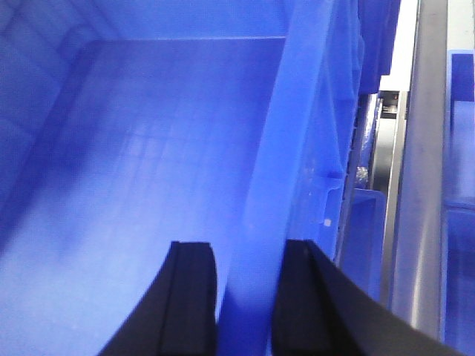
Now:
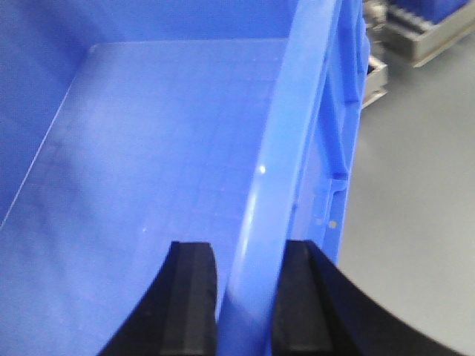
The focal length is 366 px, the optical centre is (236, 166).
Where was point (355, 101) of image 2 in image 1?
[351, 100]
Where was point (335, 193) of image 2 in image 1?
[329, 191]
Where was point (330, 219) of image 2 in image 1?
[325, 217]
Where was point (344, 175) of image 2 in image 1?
[338, 174]
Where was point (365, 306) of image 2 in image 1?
on the gripper
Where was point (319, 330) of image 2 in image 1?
on the gripper
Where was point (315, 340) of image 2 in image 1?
on the gripper
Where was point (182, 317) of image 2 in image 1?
on the gripper
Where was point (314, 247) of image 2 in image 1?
on the gripper
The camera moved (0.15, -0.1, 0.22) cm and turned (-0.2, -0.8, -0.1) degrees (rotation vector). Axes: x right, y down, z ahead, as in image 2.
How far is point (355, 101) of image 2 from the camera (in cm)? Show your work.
In image 1: (351, 100)
Lens distortion: small
Without the rotation = (351, 100) rotated by (0.2, 0.8, 0.1) degrees = (357, 99)
Shift in x = 357 - 355 = 2 px, too small to triangulate
Depth by eye ~ 30.4 cm
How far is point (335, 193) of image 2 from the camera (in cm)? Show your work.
In image 1: (329, 191)
Lens distortion: small
Without the rotation = (329, 191) rotated by (0.2, 0.8, 0.1) degrees = (334, 190)
Shift in y = 190 - 193 = -3 px, too small to triangulate
Depth by eye ~ 30.3 cm
